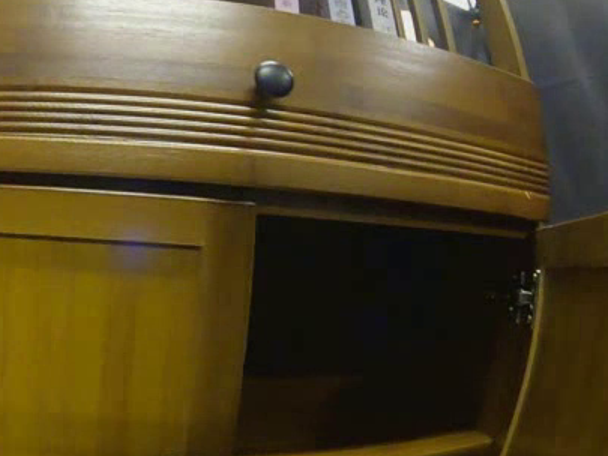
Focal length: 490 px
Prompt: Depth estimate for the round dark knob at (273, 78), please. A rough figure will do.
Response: Roughly 29 cm

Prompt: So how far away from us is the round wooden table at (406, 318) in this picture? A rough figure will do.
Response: Not found

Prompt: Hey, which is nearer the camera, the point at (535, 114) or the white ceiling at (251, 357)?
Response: Not in frame

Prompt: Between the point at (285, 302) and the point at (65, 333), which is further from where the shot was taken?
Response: The point at (285, 302)

